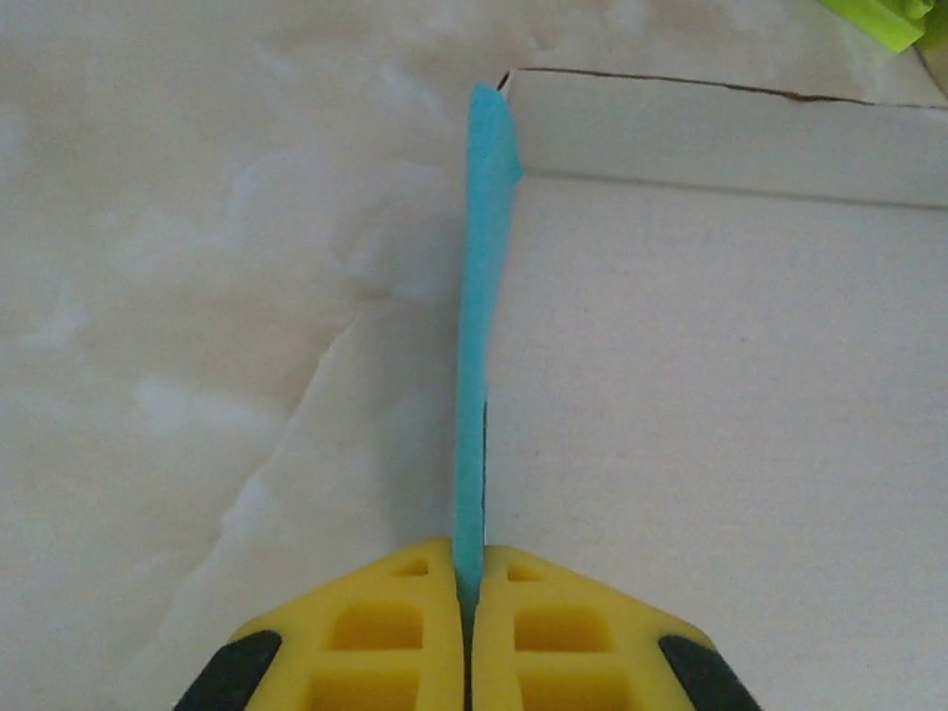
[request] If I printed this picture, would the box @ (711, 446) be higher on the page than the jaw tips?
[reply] Yes.
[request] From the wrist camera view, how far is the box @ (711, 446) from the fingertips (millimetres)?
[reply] 66 millimetres.
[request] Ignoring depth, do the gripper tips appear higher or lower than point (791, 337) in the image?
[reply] Lower.
